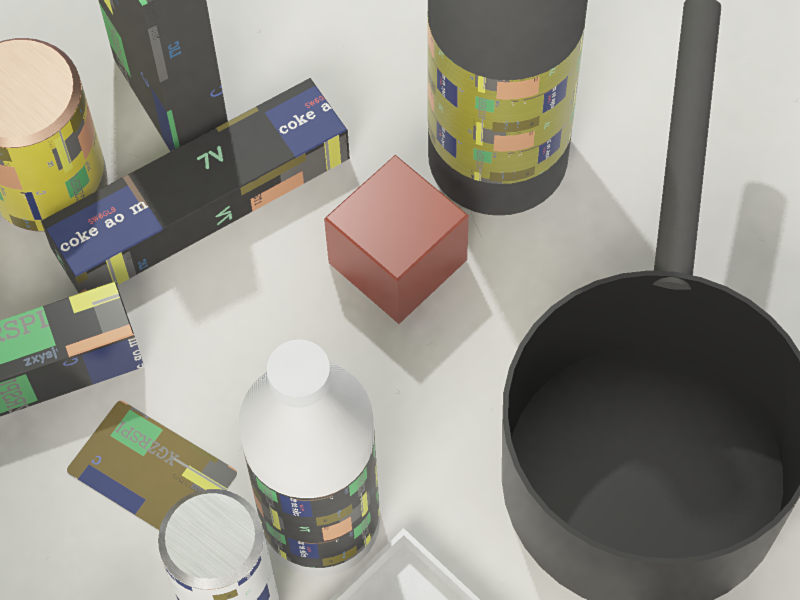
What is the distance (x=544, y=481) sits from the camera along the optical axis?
44.88 inches

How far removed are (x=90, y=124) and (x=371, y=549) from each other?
30.0 cm

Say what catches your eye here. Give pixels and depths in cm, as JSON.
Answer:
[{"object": "can", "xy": [216, 549], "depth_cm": 98.8}, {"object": "cube", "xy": [397, 238], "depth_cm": 114.8}]

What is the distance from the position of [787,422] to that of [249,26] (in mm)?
434

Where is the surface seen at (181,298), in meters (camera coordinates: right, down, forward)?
(-0.132, -0.001, 1.199)

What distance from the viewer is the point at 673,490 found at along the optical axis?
1.137 m

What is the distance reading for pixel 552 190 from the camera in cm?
122.2

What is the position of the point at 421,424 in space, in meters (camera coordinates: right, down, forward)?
(0.013, 0.073, 1.161)

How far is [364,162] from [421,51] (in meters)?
0.089

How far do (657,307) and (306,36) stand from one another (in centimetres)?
31.1

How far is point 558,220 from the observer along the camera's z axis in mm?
1219

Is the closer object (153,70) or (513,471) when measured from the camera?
(513,471)

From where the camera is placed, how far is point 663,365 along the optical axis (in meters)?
1.171

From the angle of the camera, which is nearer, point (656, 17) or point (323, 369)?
point (323, 369)

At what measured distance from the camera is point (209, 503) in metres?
0.999

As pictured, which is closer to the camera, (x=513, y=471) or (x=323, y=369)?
(x=323, y=369)

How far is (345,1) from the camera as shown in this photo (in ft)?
4.240

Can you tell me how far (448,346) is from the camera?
1183 millimetres
